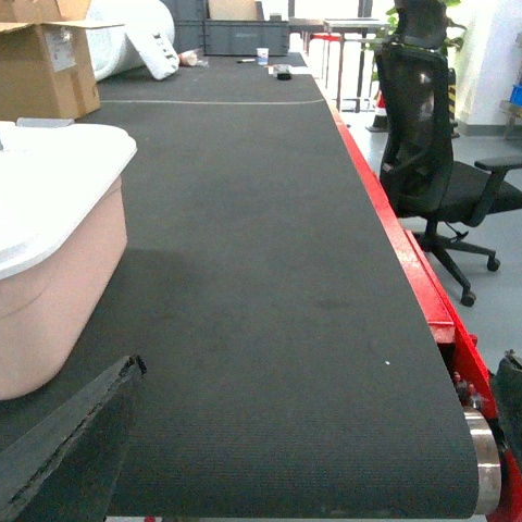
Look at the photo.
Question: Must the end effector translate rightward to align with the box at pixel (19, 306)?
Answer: No

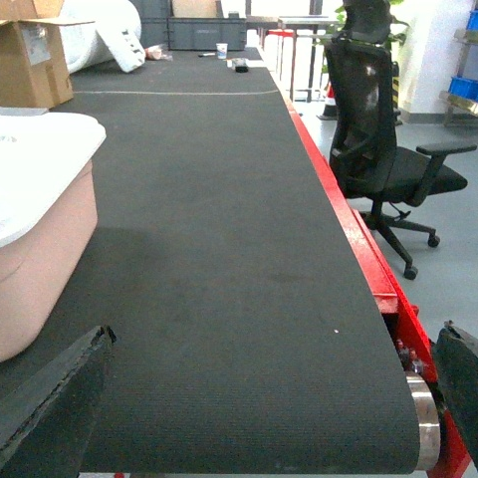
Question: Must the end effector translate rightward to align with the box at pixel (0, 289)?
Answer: No

